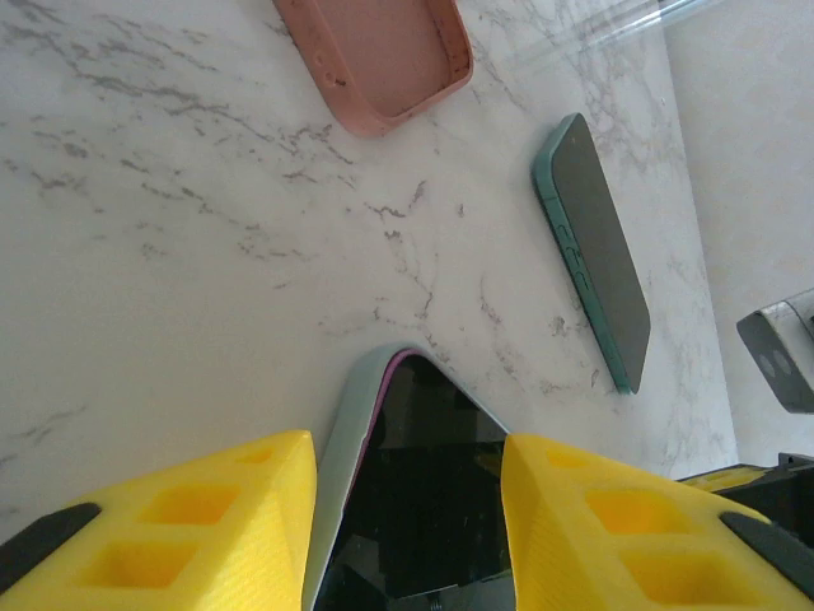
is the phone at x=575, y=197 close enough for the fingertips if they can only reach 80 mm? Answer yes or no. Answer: no
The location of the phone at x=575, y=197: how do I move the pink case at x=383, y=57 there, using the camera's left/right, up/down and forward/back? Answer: 87 mm right, 24 mm down, 86 mm forward
